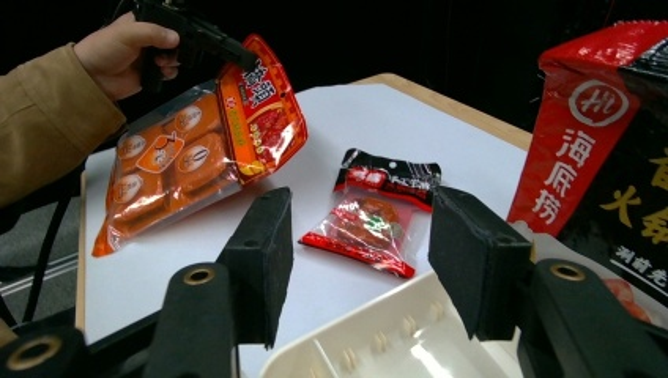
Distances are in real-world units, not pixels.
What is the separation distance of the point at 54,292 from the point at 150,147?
3.633 feet

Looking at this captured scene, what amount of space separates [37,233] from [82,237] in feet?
4.573

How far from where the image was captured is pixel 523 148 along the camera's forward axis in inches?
17.94

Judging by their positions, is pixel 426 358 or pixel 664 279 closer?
pixel 664 279

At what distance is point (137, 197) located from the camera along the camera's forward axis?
0.371m

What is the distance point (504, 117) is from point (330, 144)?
141.8cm

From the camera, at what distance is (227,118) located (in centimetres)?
39.5

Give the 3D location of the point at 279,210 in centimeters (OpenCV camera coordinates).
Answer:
(-1.4, 0.5, 8.8)

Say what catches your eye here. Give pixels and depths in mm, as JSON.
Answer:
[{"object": "bag", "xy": [181, 158], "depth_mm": 385}]

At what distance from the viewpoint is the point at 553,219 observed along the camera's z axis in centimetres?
20.7

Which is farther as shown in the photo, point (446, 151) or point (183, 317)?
point (446, 151)

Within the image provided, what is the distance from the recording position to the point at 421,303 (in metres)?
0.248

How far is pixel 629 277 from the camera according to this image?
16.4cm

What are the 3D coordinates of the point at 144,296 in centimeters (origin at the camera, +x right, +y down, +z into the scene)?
(-16.9, 9.6, 30.4)

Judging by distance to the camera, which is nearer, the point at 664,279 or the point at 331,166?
the point at 664,279

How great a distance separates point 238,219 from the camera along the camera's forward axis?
0.374 meters

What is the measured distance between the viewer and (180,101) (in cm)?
45.0

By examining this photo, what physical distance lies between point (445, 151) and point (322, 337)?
31.4 centimetres
